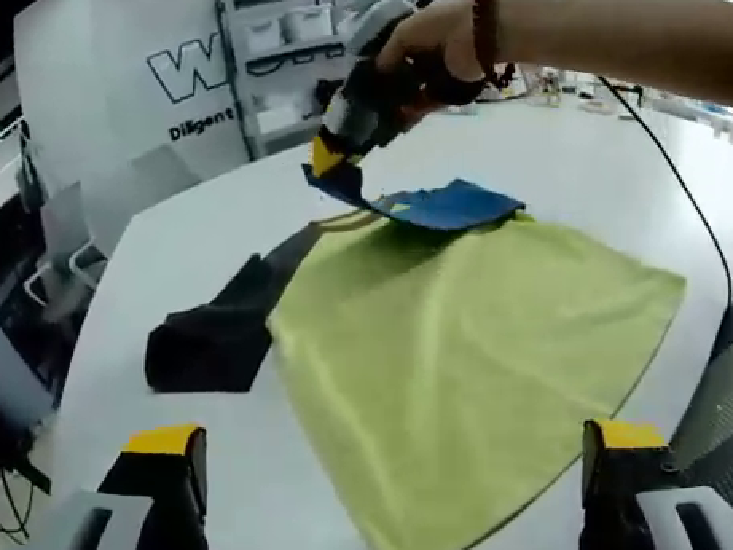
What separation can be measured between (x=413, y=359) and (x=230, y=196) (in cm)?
67.5

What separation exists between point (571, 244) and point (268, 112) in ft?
6.716

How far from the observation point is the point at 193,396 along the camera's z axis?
0.269 metres

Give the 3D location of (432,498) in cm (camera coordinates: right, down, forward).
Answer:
(3.7, 13.1, 16.5)

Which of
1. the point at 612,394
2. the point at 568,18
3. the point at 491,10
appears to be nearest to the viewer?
the point at 568,18

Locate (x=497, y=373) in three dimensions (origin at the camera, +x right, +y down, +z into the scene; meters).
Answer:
(0.096, 0.073, 0.229)

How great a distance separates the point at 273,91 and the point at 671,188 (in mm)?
2671

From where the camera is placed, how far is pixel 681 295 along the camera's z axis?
0.230 m

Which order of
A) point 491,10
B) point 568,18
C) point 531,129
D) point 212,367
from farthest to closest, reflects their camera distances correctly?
point 531,129 → point 212,367 → point 491,10 → point 568,18

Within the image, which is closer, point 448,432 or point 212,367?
point 448,432

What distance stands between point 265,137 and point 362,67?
197.6cm

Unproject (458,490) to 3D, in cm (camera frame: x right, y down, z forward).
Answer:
(5.2, 12.8, 16.5)

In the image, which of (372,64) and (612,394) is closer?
(612,394)

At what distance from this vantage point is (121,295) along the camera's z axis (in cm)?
47.1

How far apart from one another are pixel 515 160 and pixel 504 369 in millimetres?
530

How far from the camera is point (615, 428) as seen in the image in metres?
0.077

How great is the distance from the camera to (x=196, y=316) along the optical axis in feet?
1.058

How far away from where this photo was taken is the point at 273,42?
5.755ft

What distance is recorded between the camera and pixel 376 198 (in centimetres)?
55.0

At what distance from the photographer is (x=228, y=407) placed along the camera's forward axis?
25.3 centimetres

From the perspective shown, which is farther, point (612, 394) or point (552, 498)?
point (612, 394)

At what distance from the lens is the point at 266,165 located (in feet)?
3.188

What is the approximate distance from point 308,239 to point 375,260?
12.5 centimetres
